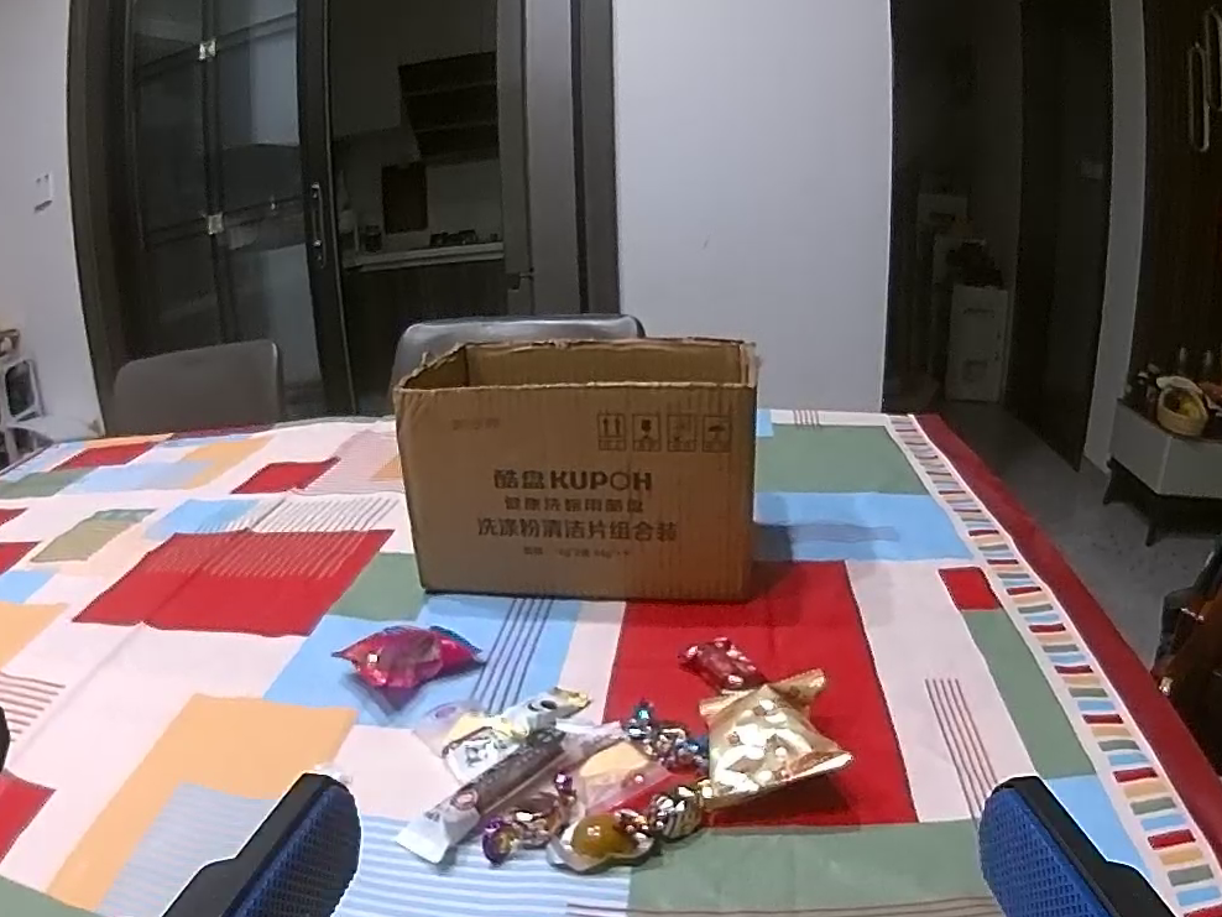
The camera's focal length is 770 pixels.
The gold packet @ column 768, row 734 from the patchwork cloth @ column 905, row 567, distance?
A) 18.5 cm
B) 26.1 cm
B) 26.1 cm
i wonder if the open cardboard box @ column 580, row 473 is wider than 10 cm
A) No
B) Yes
B) Yes
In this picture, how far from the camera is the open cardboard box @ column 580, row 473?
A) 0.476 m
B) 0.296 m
A) 0.476 m
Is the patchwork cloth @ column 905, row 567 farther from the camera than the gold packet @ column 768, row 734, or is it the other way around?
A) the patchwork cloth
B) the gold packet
A) the patchwork cloth
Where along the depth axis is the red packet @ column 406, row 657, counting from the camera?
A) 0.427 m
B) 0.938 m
A) 0.427 m
